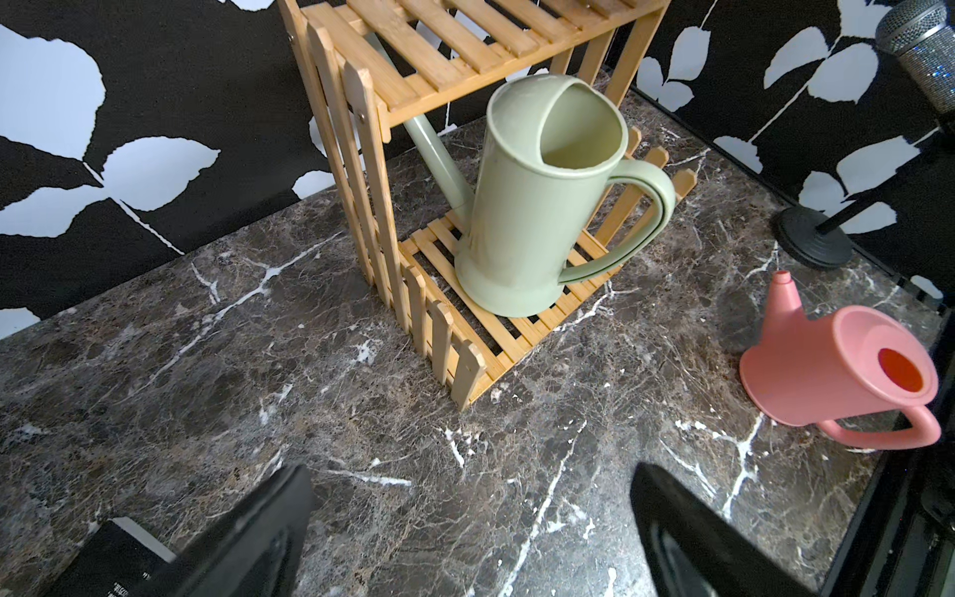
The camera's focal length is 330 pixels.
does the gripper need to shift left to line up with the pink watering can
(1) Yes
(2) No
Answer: (2)
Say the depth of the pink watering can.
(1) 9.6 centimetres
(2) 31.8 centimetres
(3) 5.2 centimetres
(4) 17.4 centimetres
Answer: (2)
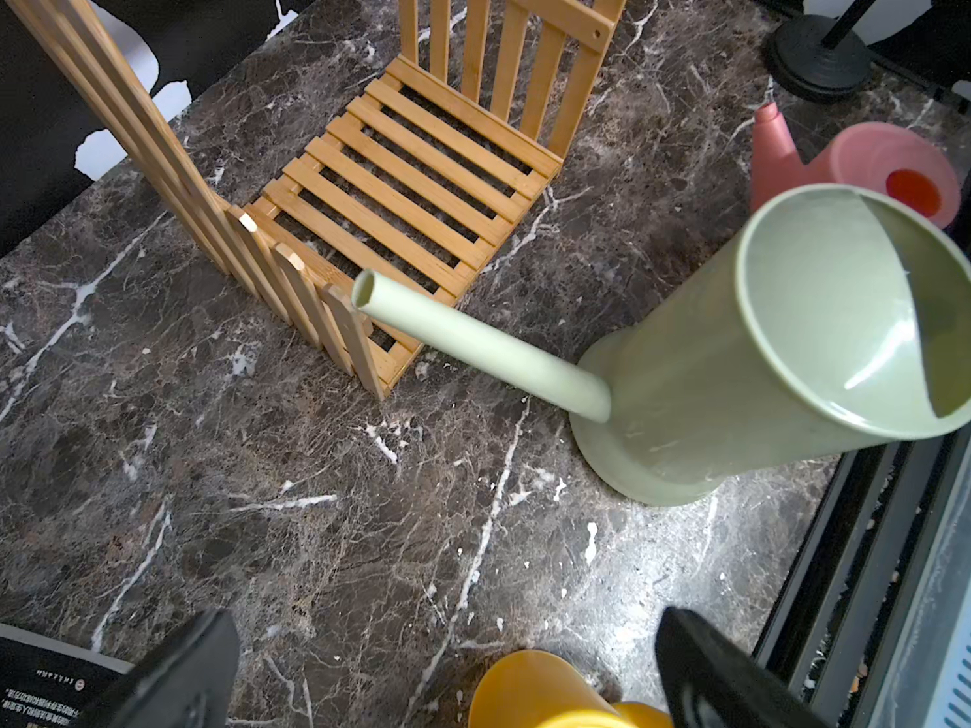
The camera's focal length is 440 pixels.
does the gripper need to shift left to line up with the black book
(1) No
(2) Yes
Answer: (2)
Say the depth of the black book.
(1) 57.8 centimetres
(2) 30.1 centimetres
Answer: (2)
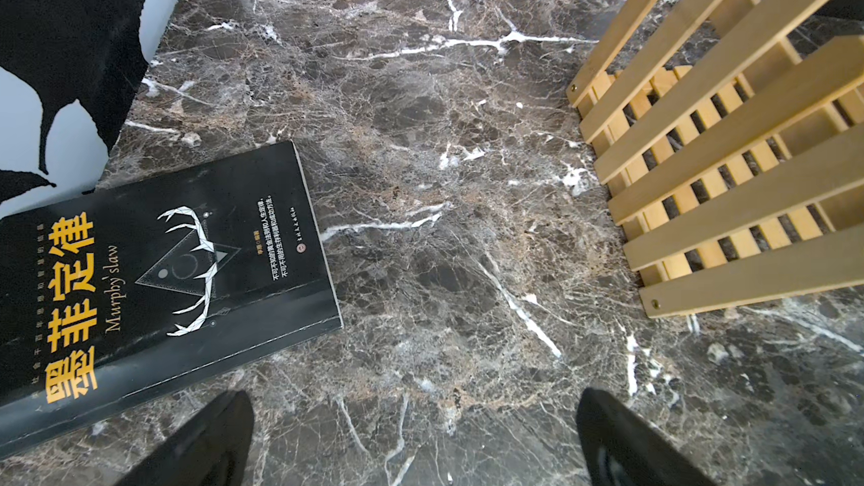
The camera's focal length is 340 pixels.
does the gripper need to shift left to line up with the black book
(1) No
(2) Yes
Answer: (2)
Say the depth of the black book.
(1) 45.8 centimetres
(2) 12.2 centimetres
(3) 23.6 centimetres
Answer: (3)
